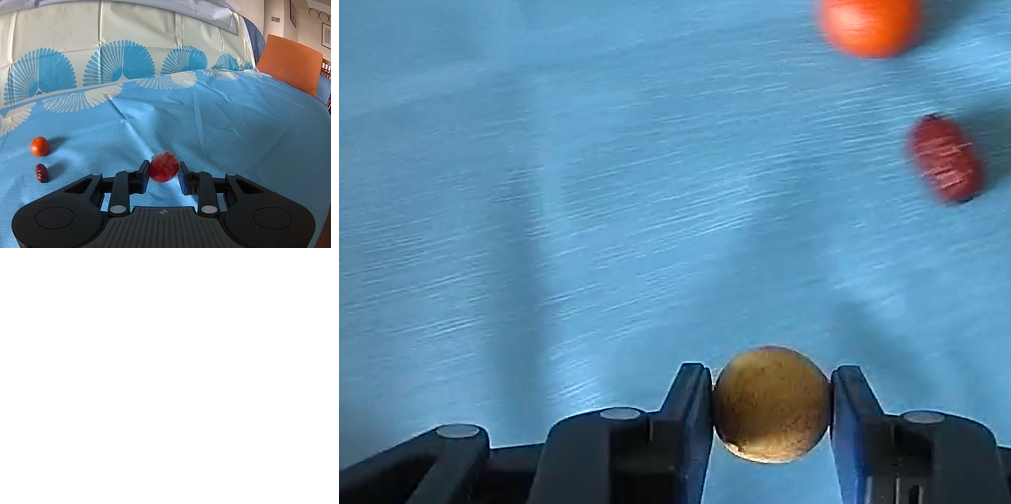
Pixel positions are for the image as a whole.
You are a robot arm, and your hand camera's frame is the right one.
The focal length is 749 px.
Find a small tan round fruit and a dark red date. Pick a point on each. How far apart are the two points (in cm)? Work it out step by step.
Small tan round fruit: pixel (771, 403), depth ≈ 13.1 cm
Dark red date: pixel (945, 158), depth ≈ 23.9 cm
Difference across the image ≈ 7.5 cm
Depth difference = 23.9 - 13.1 = 10.8 cm
Total distance = √(difference across the image² + depth difference²) = √(7.5² + 10.8²) = 13.1 cm
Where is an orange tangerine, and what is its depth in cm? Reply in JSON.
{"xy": [869, 9], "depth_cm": 25.8}
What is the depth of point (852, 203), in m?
0.246
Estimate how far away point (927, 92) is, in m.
0.266
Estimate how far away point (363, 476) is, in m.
0.078
